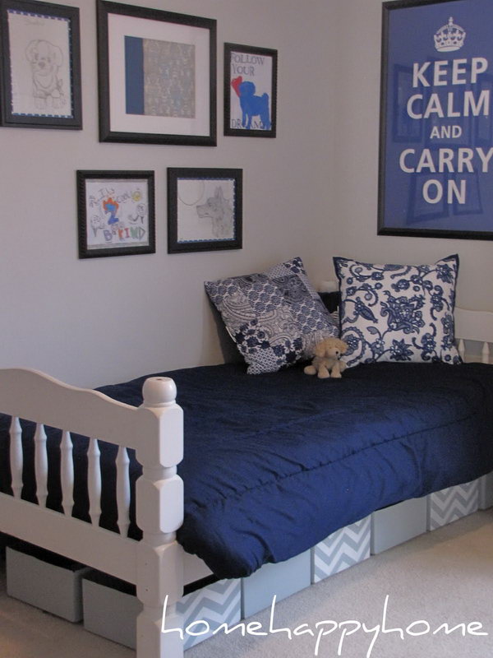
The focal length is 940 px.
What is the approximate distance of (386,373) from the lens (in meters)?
3.45

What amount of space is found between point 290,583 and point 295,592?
0.17 feet

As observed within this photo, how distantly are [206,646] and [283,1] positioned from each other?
2.55 meters

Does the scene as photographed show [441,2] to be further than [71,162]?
Yes

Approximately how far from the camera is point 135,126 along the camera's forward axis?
3.32 meters

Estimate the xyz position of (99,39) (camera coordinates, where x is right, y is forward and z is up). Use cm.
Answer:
(-49, 315, 97)

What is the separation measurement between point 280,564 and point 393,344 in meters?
1.19

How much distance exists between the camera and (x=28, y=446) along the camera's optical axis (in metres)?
2.62

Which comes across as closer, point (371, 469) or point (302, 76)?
point (371, 469)

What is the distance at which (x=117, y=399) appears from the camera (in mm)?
3021

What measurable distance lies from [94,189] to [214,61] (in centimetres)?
76

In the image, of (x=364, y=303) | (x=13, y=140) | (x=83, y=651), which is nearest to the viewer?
(x=83, y=651)

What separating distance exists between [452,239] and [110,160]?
56.7 inches

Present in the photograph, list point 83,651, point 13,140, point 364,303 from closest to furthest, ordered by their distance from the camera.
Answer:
1. point 83,651
2. point 13,140
3. point 364,303

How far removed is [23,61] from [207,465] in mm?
1437

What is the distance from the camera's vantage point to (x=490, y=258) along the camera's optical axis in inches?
146

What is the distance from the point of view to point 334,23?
159 inches

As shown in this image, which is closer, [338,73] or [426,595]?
[426,595]

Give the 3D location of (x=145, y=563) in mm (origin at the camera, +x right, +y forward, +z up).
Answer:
(-244, 2260, -565)

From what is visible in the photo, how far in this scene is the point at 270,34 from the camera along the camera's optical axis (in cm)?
378

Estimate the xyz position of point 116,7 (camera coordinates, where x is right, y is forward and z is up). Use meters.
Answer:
(-0.44, 3.18, 1.09)

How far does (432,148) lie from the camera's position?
3818mm

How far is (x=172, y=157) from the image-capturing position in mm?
3482
